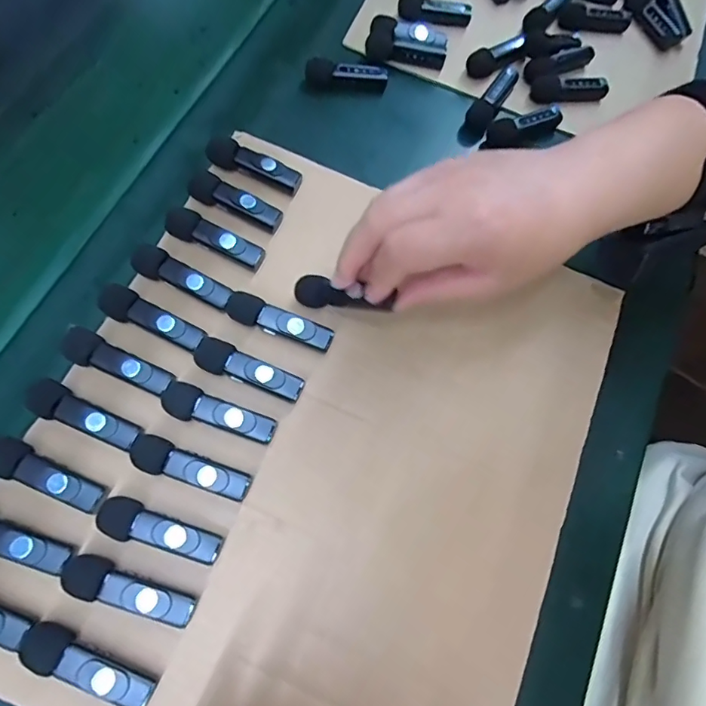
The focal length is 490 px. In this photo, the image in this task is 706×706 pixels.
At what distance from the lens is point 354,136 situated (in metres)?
0.385

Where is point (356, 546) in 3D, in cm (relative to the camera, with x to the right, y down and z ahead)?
(0.2, 10.7, 26.9)

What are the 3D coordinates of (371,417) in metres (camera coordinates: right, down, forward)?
(0.011, 0.039, 0.292)

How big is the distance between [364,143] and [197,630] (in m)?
0.346

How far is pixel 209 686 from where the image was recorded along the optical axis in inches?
9.43

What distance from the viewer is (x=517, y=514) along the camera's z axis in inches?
10.68

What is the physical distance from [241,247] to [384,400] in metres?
0.131

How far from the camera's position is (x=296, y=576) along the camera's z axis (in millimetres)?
262

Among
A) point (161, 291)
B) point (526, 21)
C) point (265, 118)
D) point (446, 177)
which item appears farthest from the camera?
point (526, 21)

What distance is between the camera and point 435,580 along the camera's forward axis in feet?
0.861

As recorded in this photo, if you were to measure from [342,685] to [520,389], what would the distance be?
7.53 inches

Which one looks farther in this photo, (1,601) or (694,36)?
(694,36)

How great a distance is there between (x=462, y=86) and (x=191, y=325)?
0.305 meters

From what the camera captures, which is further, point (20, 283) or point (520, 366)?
point (20, 283)

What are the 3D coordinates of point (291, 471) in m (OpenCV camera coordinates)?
(-0.035, 0.068, 0.278)

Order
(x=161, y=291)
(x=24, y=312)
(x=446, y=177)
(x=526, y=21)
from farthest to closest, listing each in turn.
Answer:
(x=526, y=21) → (x=24, y=312) → (x=161, y=291) → (x=446, y=177)

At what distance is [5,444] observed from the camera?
0.831ft

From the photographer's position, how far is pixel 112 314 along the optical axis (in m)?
0.285

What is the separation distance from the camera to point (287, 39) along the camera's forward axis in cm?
41.6

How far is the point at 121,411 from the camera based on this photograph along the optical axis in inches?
10.78

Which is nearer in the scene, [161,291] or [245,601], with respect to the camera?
[245,601]

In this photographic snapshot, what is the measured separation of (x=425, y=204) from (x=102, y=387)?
0.665 feet

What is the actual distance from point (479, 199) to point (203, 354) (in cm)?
17.3
